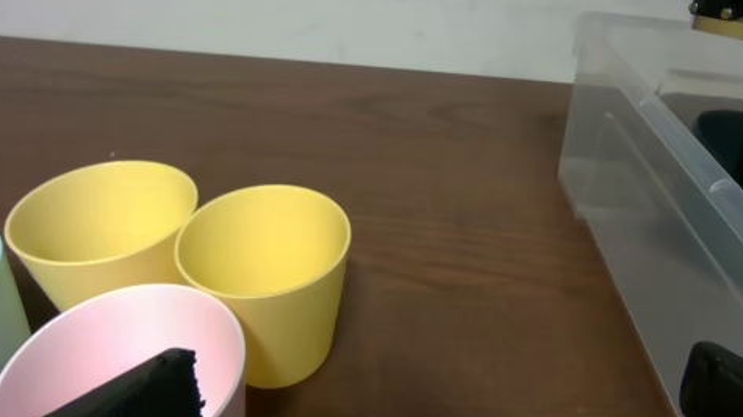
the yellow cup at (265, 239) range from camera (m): 0.274
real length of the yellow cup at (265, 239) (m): 0.095
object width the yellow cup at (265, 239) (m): 0.063
